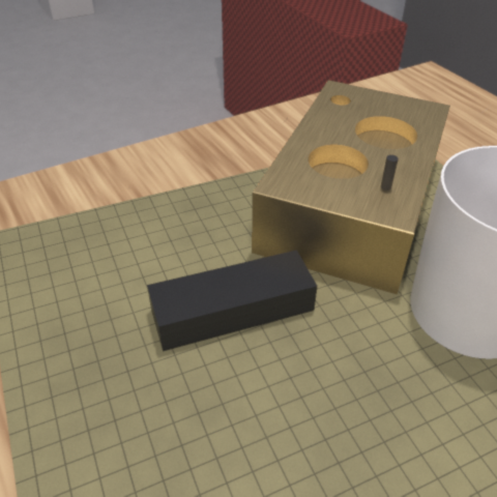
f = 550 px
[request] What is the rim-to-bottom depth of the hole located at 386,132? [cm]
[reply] 1.2 centimetres.
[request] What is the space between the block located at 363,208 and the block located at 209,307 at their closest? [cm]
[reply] 0.8 centimetres.
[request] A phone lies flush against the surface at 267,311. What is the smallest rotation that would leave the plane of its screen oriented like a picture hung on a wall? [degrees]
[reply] 0°.
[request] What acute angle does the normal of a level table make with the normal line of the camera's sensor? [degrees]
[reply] 47°.
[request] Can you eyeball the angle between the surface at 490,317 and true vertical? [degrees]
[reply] 3°.
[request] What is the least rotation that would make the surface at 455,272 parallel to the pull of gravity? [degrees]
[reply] 2°.
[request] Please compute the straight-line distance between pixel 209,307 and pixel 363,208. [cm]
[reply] 10.8 centimetres.
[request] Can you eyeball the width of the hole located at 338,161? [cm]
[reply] 4.0 centimetres.
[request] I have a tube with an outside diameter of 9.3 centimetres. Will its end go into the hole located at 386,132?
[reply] No.
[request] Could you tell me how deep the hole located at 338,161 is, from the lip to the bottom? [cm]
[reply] 1.5 centimetres.
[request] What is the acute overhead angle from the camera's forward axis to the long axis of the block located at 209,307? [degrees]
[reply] 71°.
